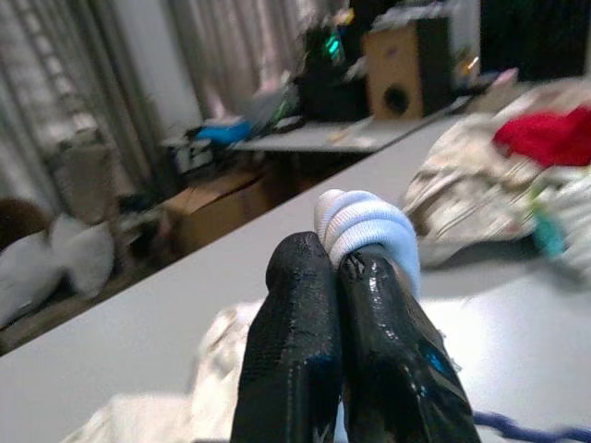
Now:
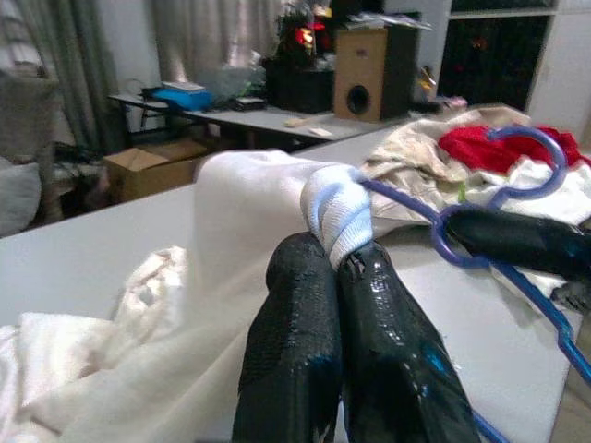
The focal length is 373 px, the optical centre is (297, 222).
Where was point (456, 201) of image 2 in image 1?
[528, 203]
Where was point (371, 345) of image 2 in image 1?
on the gripper
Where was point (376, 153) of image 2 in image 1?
[428, 164]
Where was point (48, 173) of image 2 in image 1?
[116, 229]
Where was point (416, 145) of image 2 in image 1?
[471, 145]
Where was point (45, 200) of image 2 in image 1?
[118, 254]
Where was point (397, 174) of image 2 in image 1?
[456, 186]
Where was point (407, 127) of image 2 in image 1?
[457, 126]
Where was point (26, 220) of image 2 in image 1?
[105, 274]
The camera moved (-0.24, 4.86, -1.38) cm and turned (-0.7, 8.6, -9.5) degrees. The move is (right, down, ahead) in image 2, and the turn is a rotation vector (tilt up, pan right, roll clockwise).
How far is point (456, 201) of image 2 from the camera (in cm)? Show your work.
In image 1: (528, 203)
Lens distortion: small
Corrected for the turn = (528, 203) rotated by (0.7, -8.6, 9.5) degrees = (457, 231)
Disparity in y = 231 - 201 = 30 px
Pixels from centre = 231 - 222 = 9 px
Depth = (focal length * move down - pixels from centre * move ahead) / disparity = (373 * 4.86 - 9 * (-1.38)) / 30 = (1812.78 - (-12.42)) / 30 = 1825.2 / 30 = 60.8 cm
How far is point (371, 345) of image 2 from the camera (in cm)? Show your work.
In image 1: it moves with the camera, so can't triangulate
Depth by eye ~ 6.0 cm
